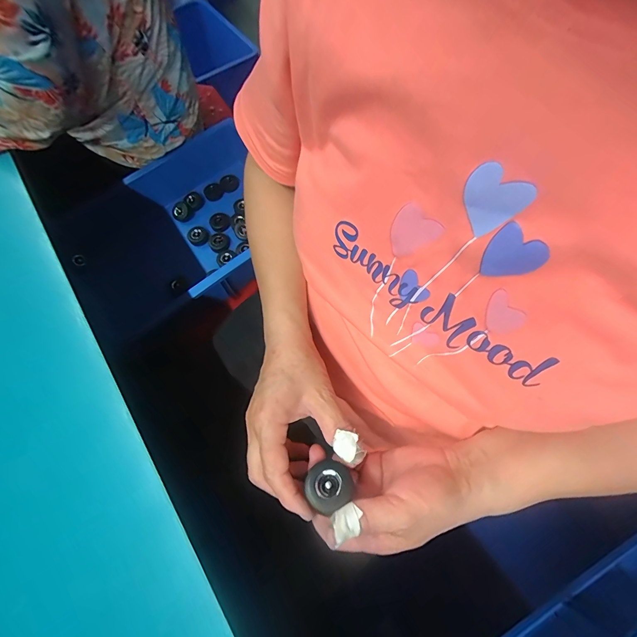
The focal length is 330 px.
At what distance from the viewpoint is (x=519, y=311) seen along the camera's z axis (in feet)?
0.564

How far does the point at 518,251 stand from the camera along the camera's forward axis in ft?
0.513

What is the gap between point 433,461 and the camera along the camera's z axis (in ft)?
0.881

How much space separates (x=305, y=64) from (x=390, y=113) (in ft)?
0.206

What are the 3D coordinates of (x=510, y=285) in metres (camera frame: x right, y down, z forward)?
(0.099, -0.017, 0.170)

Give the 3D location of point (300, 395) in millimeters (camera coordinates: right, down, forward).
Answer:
(-15, 62, 265)

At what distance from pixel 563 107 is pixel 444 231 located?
2.67 inches

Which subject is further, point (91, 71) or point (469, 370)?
point (91, 71)

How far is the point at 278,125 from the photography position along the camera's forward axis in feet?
0.871

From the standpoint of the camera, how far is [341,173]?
0.210 metres

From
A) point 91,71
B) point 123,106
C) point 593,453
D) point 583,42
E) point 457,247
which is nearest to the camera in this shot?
point 583,42

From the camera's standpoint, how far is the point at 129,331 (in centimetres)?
51.0

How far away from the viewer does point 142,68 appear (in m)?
0.581

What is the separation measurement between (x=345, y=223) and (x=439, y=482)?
20.0 centimetres

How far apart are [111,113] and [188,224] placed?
0.740ft

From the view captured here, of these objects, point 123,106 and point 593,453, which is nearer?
point 593,453

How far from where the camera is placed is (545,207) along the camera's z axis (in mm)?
143

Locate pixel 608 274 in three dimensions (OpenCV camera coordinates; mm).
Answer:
(125, -19, 142)

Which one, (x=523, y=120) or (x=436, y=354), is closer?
(x=523, y=120)

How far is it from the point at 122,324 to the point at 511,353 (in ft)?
1.794

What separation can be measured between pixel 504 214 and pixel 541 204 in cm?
1.5

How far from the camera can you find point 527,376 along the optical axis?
18.5 centimetres

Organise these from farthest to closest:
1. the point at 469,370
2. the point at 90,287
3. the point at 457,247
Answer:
the point at 90,287, the point at 469,370, the point at 457,247
